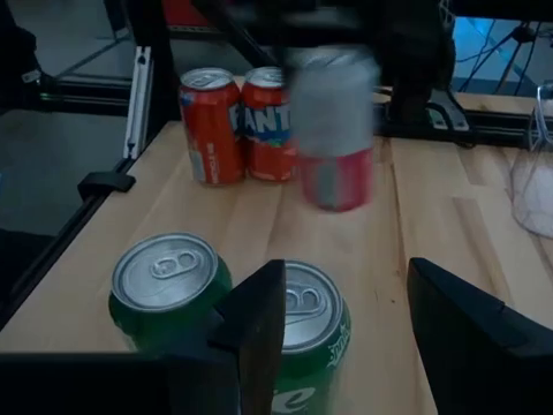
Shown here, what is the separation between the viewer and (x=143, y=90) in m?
0.52

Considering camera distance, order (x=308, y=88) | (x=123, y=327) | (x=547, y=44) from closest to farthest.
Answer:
(x=123, y=327) < (x=308, y=88) < (x=547, y=44)

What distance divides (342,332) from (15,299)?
309 millimetres

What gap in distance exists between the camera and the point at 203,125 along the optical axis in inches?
15.99

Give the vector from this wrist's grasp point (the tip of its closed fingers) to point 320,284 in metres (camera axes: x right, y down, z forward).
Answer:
(0.005, 0.020, 0.084)

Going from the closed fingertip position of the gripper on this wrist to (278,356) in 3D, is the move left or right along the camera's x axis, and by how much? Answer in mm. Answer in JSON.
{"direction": "left", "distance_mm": 18}

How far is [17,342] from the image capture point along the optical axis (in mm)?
312

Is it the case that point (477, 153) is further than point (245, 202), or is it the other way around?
point (477, 153)

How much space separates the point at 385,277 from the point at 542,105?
499 mm

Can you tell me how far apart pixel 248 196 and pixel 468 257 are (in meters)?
0.25

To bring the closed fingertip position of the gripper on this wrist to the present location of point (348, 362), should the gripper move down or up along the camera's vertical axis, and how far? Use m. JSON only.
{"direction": "down", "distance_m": 0.102}

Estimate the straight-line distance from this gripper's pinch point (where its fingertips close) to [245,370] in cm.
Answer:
4.9

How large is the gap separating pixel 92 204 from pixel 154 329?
302 millimetres

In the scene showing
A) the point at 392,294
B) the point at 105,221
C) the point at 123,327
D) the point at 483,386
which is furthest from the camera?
the point at 105,221

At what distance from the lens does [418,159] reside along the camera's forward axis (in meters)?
0.50

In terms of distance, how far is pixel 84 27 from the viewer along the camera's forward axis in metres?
3.88

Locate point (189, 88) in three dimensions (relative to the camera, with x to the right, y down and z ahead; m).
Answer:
(-0.088, -0.121, 0.388)

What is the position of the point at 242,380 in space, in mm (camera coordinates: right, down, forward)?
(-6, 30, 65)

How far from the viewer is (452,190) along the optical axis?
1.466ft

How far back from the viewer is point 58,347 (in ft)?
1.01

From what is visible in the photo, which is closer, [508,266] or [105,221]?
[508,266]

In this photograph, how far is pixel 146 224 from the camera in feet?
1.36

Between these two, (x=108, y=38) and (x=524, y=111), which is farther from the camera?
(x=108, y=38)

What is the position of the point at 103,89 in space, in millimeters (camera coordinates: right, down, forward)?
(-283, -193, 634)

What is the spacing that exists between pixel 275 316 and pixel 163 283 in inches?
4.81

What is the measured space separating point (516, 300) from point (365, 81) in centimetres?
24.0

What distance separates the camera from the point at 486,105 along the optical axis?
61.5cm
